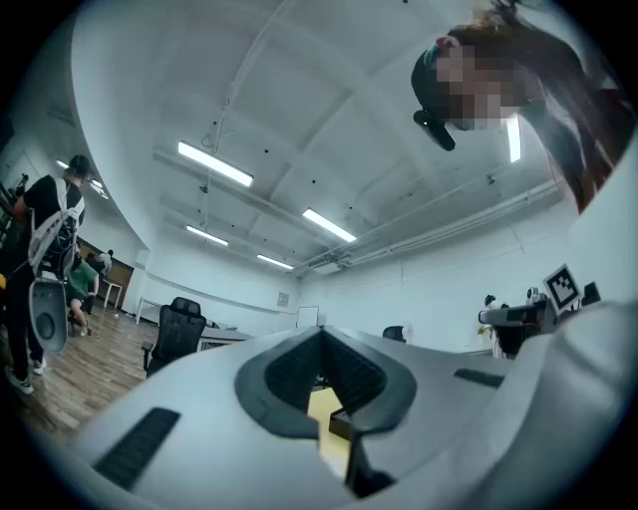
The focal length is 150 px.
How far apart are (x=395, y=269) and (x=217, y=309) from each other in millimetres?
5204

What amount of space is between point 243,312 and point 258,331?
841mm

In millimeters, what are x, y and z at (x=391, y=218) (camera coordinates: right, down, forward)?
(1749, -882, 3412)

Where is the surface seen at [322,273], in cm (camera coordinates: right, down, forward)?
(9.6, 61.5, 486.9)

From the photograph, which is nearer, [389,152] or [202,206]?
[389,152]

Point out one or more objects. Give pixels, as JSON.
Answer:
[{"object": "table", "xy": [324, 409]}]

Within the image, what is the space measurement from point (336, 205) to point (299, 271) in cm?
323.6

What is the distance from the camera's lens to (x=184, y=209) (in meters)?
3.195

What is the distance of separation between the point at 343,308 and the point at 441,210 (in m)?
3.430

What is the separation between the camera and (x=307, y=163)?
2364 mm

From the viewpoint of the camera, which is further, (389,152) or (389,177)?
(389,177)

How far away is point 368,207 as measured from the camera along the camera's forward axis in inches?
125.76

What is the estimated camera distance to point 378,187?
8.913 feet

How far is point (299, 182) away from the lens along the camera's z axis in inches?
108.98

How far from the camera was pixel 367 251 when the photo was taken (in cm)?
387.7

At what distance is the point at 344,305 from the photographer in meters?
4.006

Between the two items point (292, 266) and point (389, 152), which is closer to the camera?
point (389, 152)

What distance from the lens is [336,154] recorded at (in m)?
2.238
